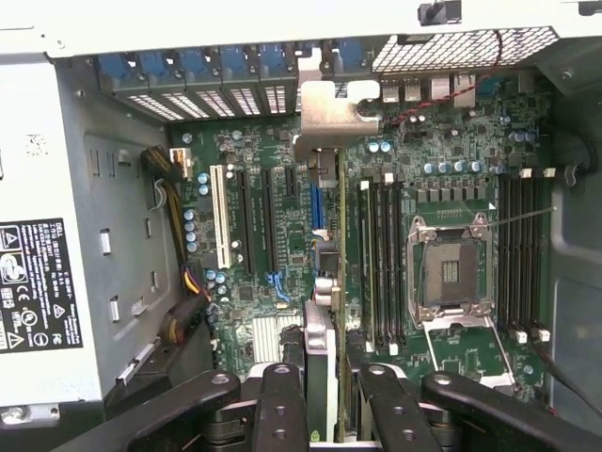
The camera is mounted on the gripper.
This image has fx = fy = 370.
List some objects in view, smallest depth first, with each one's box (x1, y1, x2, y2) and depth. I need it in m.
1. blue plastic slot: [98, 54, 131, 79], 0.188 m
2. blue plastic slot: [178, 49, 208, 73], 0.188 m
3. blue plastic slot: [138, 51, 170, 78], 0.188 m
4. blue plastic slot: [220, 46, 247, 74], 0.189 m
5. blue plastic slot: [260, 43, 286, 76], 0.191 m
6. blue plastic slot: [339, 39, 365, 69], 0.191 m
7. black cable bundle: [140, 146, 186, 266], 0.244 m
8. white pci slot: [210, 165, 231, 268], 0.305 m
9. black ram slot: [284, 167, 298, 197], 0.307 m
10. black ram slot: [237, 170, 256, 274], 0.307 m
11. black ram slot: [261, 169, 279, 273], 0.312 m
12. green computer motherboard: [170, 79, 551, 400], 0.314 m
13. black ram slot: [510, 179, 521, 329], 0.317 m
14. black ram slot: [380, 186, 394, 345], 0.319 m
15. black ram slot: [530, 179, 549, 324], 0.320 m
16. black ram slot: [498, 177, 509, 330], 0.327 m
17. silver cpu socket: [406, 213, 493, 328], 0.328 m
18. black ram slot: [391, 183, 404, 346], 0.329 m
19. black ram slot: [370, 185, 386, 348], 0.329 m

